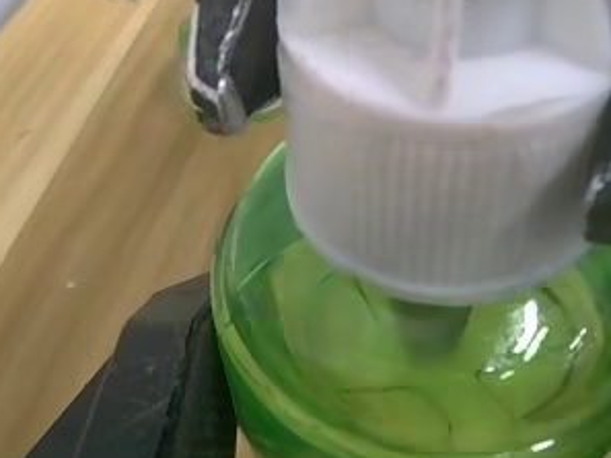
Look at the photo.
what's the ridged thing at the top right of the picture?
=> it's a white plastic cap with vertical ridges.
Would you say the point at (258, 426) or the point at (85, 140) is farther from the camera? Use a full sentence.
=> As for the point at (258, 426) and the point at (85, 140), the farther away is the point at (85, 140).
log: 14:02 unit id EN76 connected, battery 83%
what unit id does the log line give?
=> it's EN76
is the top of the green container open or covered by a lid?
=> open
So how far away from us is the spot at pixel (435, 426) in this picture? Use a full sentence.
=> Relative to the camera, the spot at pixel (435, 426) sits at a depth of 2.7 inches.
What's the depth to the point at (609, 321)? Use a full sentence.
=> In camera coordinates, the point at (609, 321) has a depth of 2.8 inches.
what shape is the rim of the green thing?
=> it's round.
